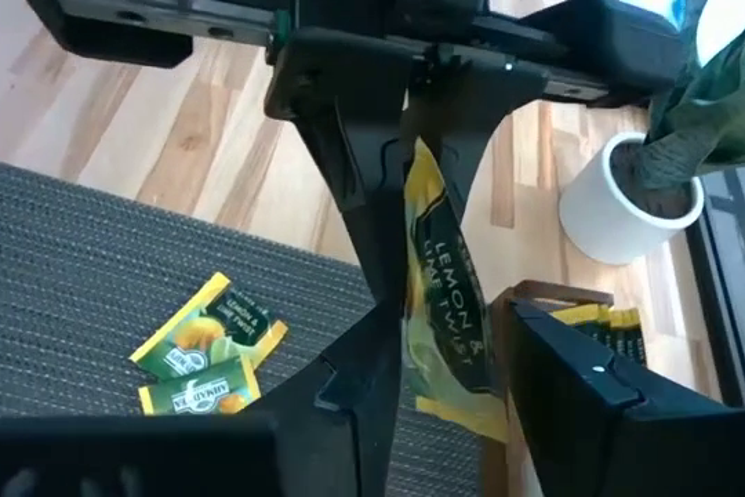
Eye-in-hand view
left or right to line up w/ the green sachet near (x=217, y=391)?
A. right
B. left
B
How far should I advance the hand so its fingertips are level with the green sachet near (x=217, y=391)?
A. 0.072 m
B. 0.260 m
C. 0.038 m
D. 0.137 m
D
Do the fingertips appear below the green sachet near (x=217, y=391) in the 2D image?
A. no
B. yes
A
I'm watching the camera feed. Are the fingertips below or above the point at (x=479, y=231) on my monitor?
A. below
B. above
A
